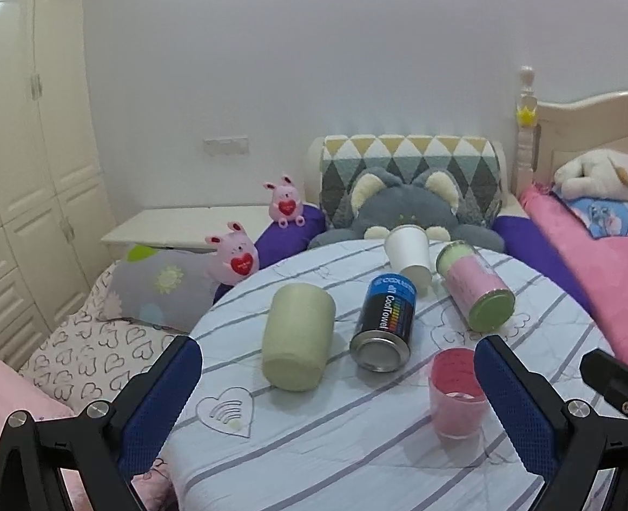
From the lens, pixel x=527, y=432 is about 66 millimetres away.
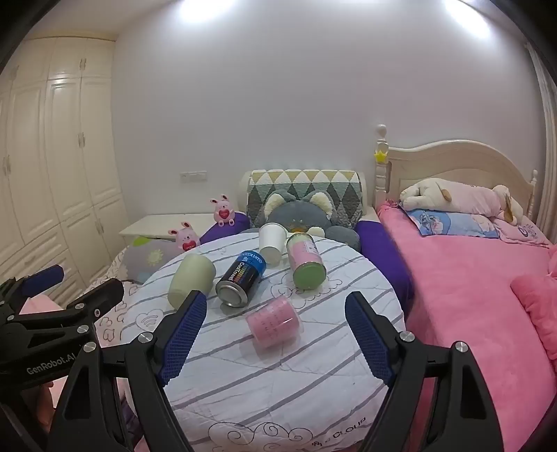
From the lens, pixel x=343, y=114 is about 1070 millimetres away.
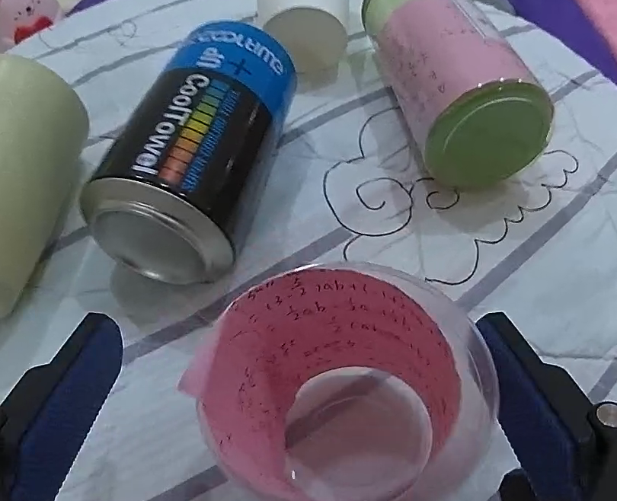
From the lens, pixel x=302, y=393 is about 163 millimetres away.
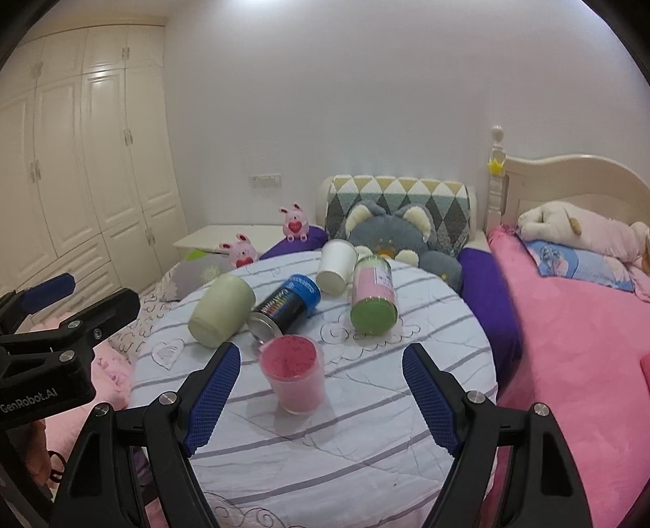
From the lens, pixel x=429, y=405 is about 79 millimetres away.
